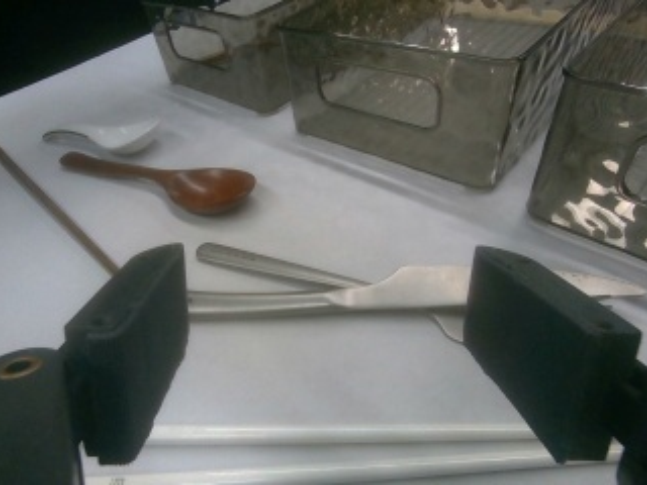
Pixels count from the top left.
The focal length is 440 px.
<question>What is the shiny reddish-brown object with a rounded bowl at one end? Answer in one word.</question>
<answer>Spoon</answer>
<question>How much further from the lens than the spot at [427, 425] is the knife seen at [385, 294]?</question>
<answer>Roughly 0.035 m.</answer>
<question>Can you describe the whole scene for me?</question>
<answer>Various utensils lie spread out on a white surface, with smoky see-through bins standing along the back. Two dark gripper fingers reach in from the lower left and right, on either side of some metal cutlery.</answer>
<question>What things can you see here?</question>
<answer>I can see a white spoon, a brown spoon, a knife, another metal utensil, a thin brown stick, two pale rods, three clear grey bins and two gripper fingers.</answer>
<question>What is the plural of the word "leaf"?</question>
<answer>The plural of "leaf" is "leaves".</answer>
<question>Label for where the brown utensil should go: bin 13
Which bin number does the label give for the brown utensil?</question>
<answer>Bin 13</answer>
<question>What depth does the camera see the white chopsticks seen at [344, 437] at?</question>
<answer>I'd estimate 0.167 m.</answer>
